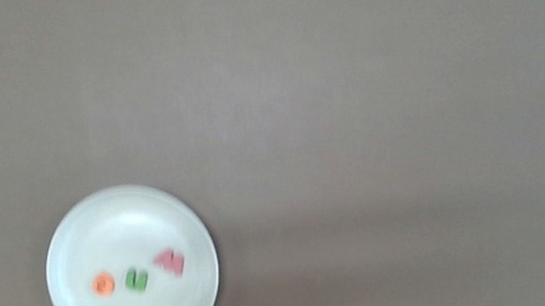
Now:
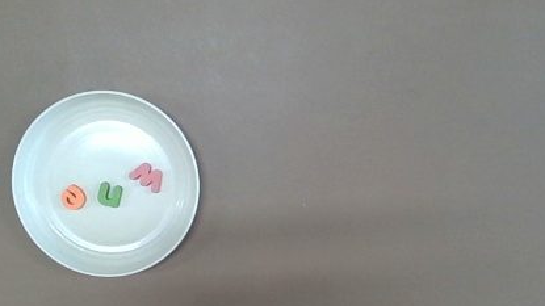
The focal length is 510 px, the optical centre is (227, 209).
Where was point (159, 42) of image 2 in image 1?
[173, 137]
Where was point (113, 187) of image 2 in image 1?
[139, 272]
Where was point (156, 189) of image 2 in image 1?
[179, 271]
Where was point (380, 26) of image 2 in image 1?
[379, 108]
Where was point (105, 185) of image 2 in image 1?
[132, 271]
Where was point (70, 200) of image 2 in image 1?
[100, 287]
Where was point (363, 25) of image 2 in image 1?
[362, 108]
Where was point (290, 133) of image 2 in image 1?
[301, 212]
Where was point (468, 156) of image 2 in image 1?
[474, 223]
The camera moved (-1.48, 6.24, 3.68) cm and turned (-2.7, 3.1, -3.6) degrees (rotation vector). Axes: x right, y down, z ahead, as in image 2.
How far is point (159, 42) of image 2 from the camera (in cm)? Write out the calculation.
In image 1: (173, 137)
Lens distortion: small
Corrected for the turn = (173, 137) rotated by (2.7, -3.1, 3.6) degrees = (150, 108)
Shift in y = 108 - 42 = 66 px
Pixels from centre = 108 - 209 = -101 px
Depth = (focal length * move down - pixels from centre * move ahead) / shift = (510 * 6.24 - (-101) * 3.68) / 66 = (3182.4 - (-371.68)) / 66 = 3554.08 / 66 = 53.8 cm
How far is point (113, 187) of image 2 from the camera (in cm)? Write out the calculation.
In image 1: (139, 272)
Lens distortion: small
Corrected for the turn = (139, 272) rotated by (2.7, -3.1, 3.6) degrees = (108, 242)
Shift in y = 242 - 187 = 55 px
Pixels from centre = 242 - 209 = 33 px
Depth = (focal length * move down - pixels from centre * move ahead) / shift = (510 * 6.24 - 33 * 3.68) / 55 = (3182.4 - 121.44) / 55 = 3060.96 / 55 = 55.7 cm
